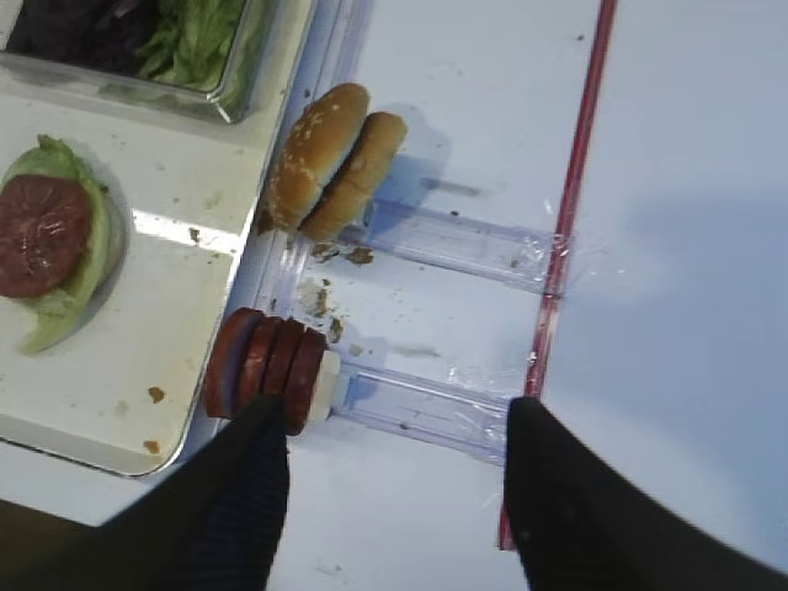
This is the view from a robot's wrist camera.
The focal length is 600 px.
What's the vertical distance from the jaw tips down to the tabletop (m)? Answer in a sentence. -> I'd estimate 0.253 m.
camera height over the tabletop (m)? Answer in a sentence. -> It's 0.378 m up.
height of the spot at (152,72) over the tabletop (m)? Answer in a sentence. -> Its height is 0.022 m.
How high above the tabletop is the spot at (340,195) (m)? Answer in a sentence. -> It's 0.084 m up.
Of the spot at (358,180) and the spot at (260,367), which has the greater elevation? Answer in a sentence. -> The spot at (358,180) is higher.
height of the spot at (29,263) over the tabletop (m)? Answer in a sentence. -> It's 0.038 m up.
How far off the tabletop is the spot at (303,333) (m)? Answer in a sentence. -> Its height is 0.047 m.
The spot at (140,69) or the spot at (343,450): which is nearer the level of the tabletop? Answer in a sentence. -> It's the spot at (343,450).
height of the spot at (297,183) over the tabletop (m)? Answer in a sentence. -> Its height is 0.096 m.
